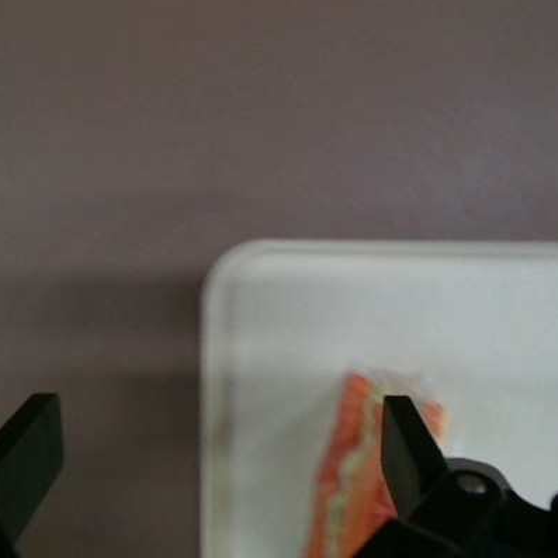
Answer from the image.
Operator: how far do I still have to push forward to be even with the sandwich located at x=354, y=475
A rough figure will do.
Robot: 7 cm
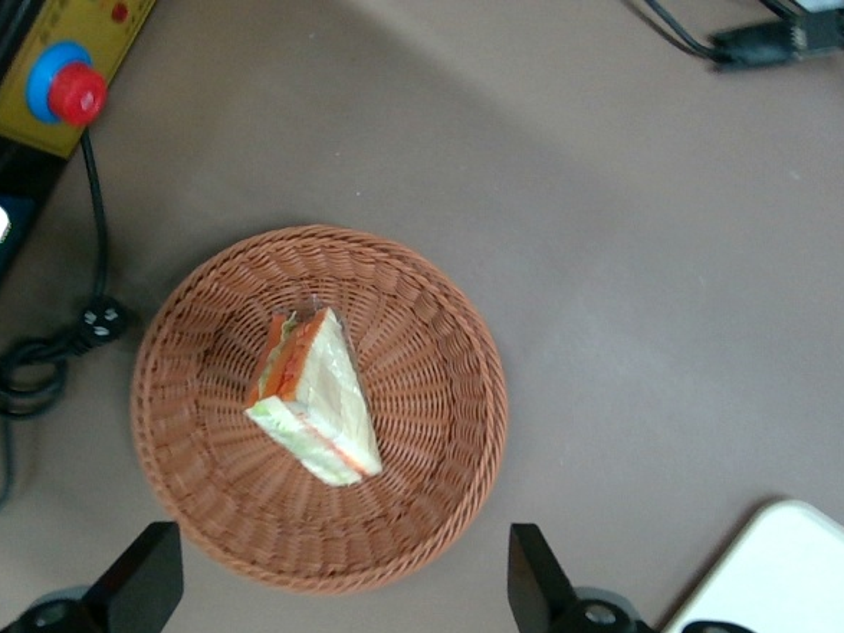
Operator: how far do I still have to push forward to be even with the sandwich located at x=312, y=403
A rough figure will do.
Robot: 20 cm
